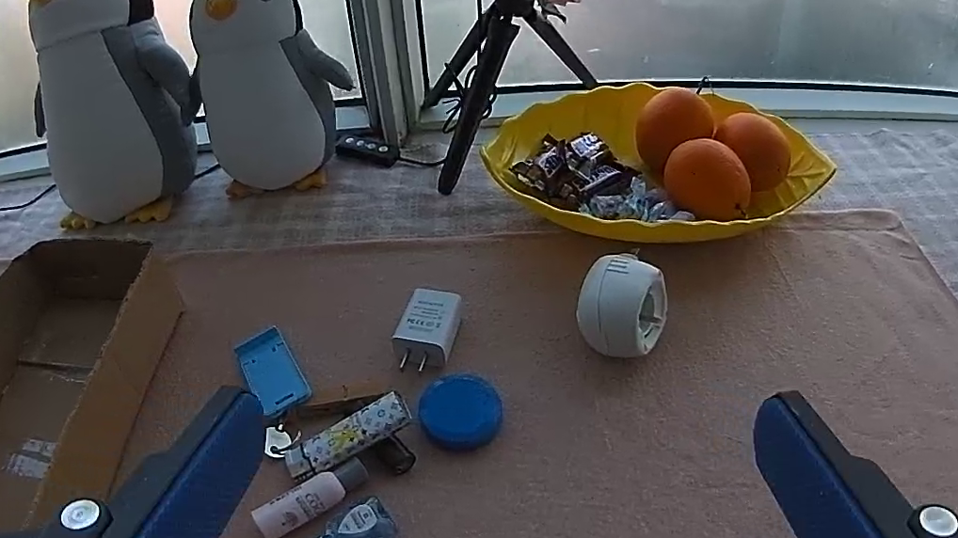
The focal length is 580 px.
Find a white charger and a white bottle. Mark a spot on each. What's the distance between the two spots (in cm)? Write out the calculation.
White charger: pixel (425, 328), depth ≈ 36.8 cm
White bottle: pixel (306, 500), depth ≈ 27.7 cm
Difference in the image plane ≈ 10.0 cm
Depth difference = 36.8 − 27.7 = 9.1 cm
Distance = √(difference in the image plane² + depth difference²) = √(10.0² + 9.1²) = 13.5 cm
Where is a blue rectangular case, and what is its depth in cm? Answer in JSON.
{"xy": [272, 370], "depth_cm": 35.7}
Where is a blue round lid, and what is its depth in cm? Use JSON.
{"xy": [459, 409], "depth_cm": 33.0}
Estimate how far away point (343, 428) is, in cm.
31.2
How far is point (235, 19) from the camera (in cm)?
43.1
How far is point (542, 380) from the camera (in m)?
0.361
